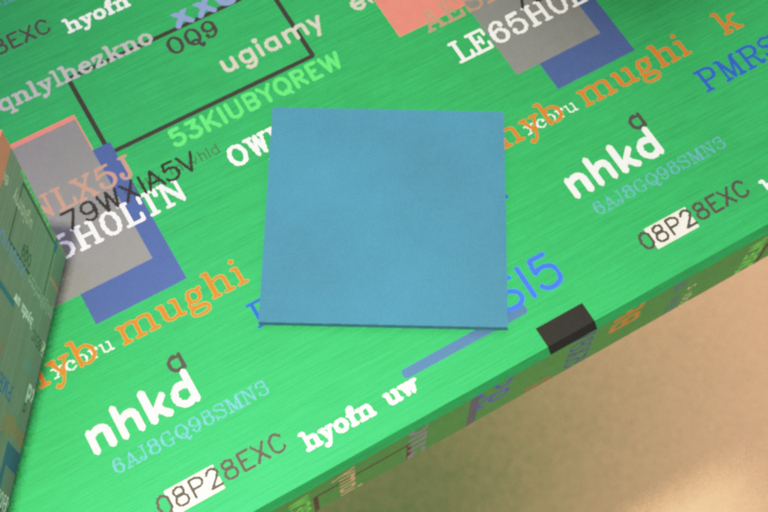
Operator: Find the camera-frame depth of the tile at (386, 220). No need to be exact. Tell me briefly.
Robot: That's 16 in.
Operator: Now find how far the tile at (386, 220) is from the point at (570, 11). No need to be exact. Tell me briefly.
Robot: It's about 4 in.
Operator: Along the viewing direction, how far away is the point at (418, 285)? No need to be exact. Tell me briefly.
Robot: Estimated at 15 in.
